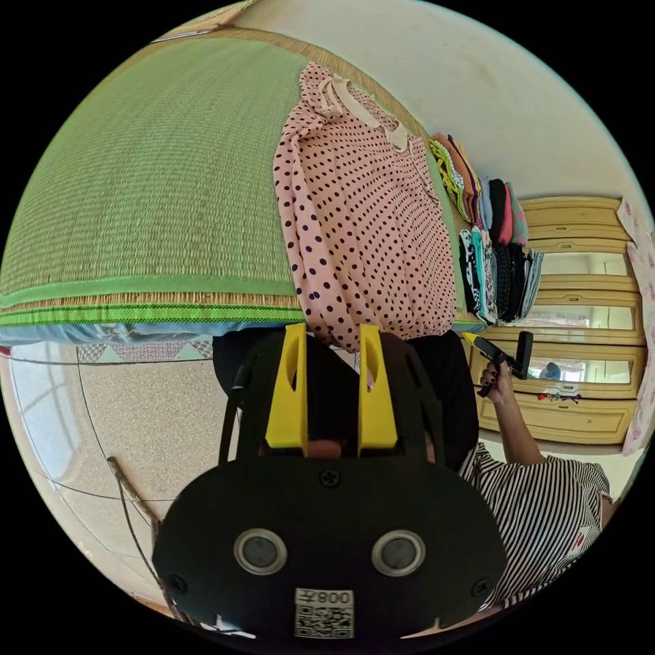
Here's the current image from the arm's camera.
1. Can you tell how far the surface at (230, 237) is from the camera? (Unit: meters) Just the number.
0.170
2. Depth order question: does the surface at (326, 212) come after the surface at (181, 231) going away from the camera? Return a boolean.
True
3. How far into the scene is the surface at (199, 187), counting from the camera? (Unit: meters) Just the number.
0.142
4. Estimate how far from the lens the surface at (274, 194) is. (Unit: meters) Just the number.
0.198
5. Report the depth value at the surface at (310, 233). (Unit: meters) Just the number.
0.191
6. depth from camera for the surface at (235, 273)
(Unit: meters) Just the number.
0.174
